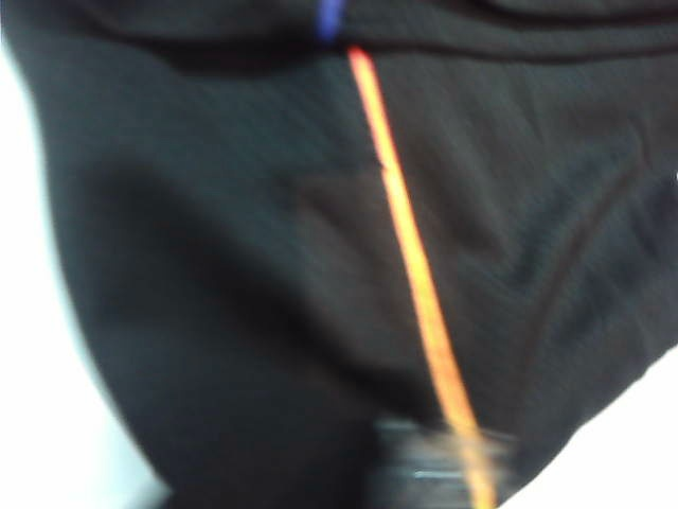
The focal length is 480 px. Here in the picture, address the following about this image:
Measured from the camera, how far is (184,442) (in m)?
0.105

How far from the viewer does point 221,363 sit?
0.356 ft

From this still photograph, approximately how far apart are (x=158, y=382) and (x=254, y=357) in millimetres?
21

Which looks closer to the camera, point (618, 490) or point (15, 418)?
point (15, 418)

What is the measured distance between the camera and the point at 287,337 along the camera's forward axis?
117 mm

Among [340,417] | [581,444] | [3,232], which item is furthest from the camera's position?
[581,444]

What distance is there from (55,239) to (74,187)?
0.035ft

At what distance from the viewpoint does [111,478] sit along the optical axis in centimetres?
9.9

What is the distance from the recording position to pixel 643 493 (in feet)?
0.590

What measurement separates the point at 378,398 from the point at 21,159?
96 mm

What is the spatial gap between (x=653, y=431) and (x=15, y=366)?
20.1 cm

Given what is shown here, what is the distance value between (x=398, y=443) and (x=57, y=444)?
3.19 inches

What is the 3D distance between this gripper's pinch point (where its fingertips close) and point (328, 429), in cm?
2.7

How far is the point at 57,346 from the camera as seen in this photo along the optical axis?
0.094 m

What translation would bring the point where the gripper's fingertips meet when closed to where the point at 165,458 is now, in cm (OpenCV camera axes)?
(-3.0, 0.6, 0.9)

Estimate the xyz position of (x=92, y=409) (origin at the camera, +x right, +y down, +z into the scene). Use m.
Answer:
(-0.051, 0.031, 0.097)

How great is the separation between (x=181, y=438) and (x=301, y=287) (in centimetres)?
4.2

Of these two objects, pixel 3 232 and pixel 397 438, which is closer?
pixel 3 232

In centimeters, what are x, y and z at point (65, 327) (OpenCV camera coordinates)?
(-5.5, 1.4, 9.4)

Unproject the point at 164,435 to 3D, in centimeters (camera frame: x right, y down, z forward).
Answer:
(-3.9, 3.8, 10.3)

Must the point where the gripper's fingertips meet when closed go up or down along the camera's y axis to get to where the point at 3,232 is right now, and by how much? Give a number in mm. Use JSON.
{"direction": "up", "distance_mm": 42}

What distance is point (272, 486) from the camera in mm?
114

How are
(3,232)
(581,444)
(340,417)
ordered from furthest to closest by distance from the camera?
1. (581,444)
2. (340,417)
3. (3,232)

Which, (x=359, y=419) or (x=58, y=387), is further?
(x=359, y=419)

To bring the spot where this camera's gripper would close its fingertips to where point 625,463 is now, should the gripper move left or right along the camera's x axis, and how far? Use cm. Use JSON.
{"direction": "right", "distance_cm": 10.9}

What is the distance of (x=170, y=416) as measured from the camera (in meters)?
0.103

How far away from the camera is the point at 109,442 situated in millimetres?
98
